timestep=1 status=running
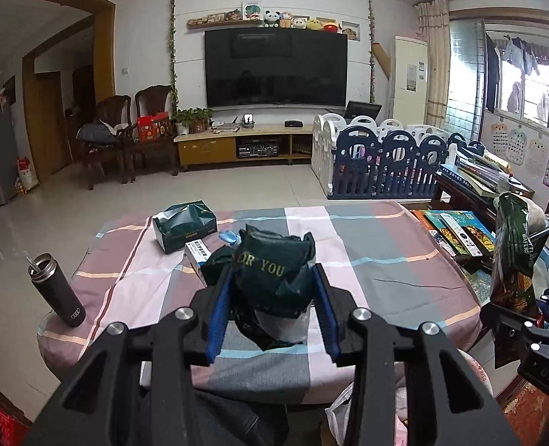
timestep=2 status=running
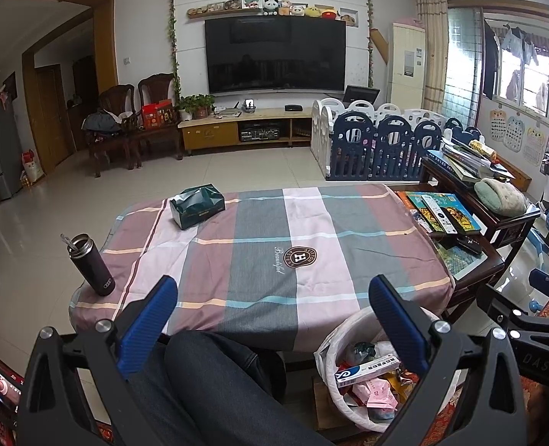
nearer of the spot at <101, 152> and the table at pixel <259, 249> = The table at pixel <259, 249>.
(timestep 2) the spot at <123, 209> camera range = 171 cm.
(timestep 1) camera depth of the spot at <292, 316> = 10 cm.
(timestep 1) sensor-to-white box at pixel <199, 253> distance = 52 cm.
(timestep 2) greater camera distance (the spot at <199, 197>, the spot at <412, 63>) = The spot at <412, 63>.
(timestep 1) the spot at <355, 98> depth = 254 cm.
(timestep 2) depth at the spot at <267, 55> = 221 cm.
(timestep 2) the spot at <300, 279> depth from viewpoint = 52 cm.
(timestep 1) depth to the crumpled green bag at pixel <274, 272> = 10 cm.
